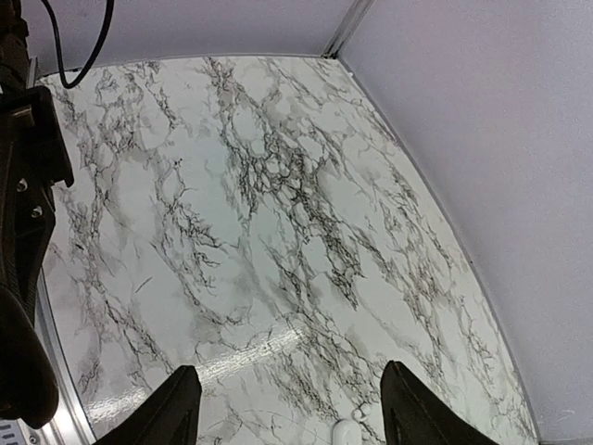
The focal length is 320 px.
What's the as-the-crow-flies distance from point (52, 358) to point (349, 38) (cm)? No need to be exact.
91 centimeters
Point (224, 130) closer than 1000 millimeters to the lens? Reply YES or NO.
YES
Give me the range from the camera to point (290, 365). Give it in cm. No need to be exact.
38 centimeters
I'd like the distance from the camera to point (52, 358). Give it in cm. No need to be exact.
27 centimeters
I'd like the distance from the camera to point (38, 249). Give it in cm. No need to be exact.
12 centimeters
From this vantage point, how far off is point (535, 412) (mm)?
495 millimeters
